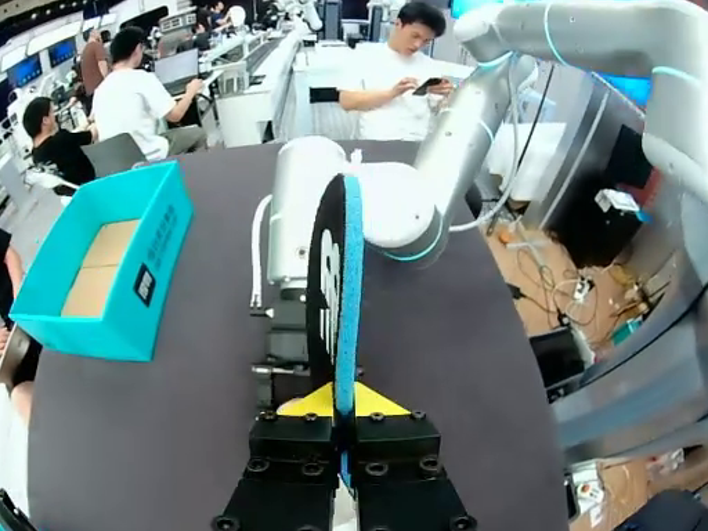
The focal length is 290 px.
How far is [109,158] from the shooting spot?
966 mm

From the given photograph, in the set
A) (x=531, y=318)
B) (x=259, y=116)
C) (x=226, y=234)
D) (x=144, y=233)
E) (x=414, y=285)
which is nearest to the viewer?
(x=144, y=233)

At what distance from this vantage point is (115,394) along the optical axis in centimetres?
32.1

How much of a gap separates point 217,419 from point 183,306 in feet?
0.691

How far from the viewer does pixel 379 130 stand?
1267 millimetres

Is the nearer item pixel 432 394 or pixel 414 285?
pixel 432 394

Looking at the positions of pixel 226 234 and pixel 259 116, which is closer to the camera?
pixel 226 234

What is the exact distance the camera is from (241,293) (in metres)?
0.471

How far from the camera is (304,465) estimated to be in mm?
67

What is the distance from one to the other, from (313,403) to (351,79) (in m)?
1.426

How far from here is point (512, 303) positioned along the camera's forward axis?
496mm

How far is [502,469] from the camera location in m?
0.309

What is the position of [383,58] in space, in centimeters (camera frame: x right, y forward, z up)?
(14.4, 110.1, 95.4)

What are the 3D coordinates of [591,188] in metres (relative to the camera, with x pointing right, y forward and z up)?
(1.538, 1.384, 0.505)

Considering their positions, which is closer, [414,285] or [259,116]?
[414,285]

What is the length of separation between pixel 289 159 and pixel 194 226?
0.355 m

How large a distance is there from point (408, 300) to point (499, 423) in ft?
0.843

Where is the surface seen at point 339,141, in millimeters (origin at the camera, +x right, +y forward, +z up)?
(-42, 834, 377)

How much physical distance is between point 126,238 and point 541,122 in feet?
8.820

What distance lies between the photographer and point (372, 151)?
2.635 ft

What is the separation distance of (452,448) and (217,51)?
358.1cm

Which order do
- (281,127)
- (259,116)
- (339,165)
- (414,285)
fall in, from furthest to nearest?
(281,127) → (259,116) → (414,285) → (339,165)

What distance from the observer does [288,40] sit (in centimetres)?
374.2
